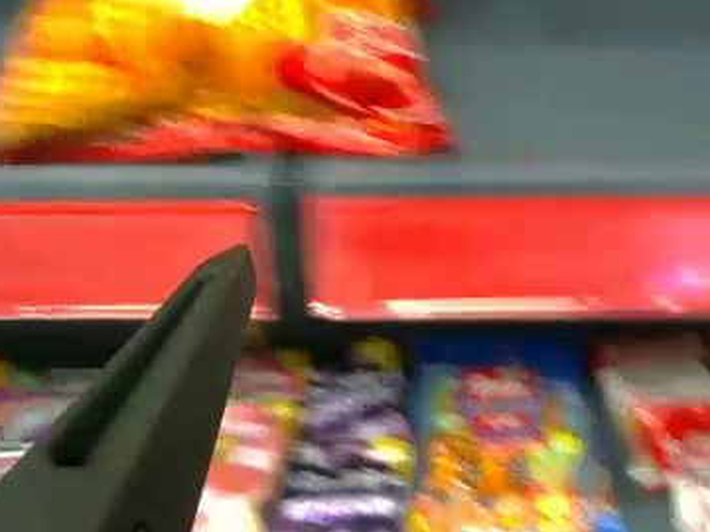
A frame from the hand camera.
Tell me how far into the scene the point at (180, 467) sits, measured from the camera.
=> 9.3 centimeters
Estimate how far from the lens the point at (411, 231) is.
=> 21.8 centimeters
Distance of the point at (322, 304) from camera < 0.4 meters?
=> yes
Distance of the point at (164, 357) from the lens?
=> 9.8 centimeters
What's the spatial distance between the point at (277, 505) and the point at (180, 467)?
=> 50.8 centimeters
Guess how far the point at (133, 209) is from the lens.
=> 22.5 centimeters
